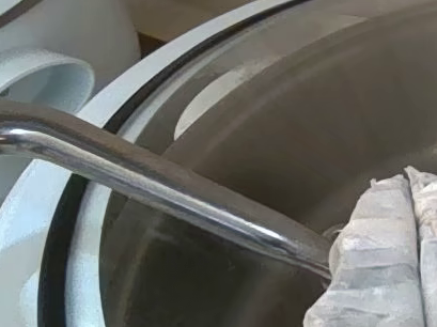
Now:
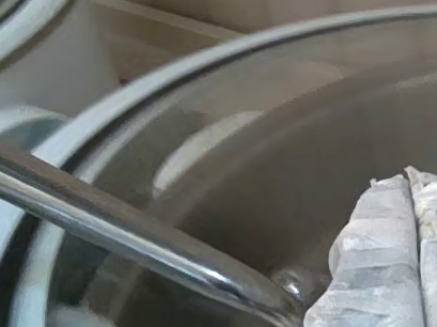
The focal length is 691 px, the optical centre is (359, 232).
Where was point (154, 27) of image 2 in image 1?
out of view
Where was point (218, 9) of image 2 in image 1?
out of view
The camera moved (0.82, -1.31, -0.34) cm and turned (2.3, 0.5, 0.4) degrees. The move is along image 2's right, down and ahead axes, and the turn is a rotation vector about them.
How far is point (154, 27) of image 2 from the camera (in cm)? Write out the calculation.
Match in image 1: out of view, so can't triangulate
Depth by eye ≈ 60.1 cm
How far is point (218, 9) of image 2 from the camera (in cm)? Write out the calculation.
Match in image 1: out of view, so can't triangulate
Depth by eye ≈ 56.3 cm
